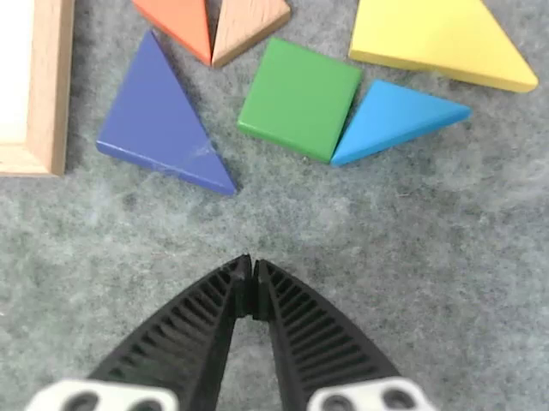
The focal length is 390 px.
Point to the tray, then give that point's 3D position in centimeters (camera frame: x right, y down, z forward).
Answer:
(43,103), at (-8.0, -3.5, 13.0)

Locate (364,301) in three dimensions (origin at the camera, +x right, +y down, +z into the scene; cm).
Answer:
(2.8, 3.3, 13.2)

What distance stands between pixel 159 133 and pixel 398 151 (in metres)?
0.082

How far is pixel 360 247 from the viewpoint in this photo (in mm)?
133

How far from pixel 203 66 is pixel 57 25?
0.053 metres

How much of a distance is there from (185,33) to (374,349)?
11.6cm

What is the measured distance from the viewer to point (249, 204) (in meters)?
0.135

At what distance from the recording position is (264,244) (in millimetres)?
133

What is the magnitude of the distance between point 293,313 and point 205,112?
0.078 meters

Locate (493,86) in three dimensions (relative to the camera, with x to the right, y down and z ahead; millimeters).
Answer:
(77, -43, 142)

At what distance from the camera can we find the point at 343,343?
3.62 inches

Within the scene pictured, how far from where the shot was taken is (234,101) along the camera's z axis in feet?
0.458

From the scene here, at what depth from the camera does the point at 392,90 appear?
0.433ft

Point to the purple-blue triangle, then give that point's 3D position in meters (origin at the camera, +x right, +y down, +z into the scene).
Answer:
(163, 124), at (-0.040, -0.027, 0.130)

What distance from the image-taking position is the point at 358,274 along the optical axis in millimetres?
133

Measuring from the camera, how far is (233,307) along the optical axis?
0.113 m
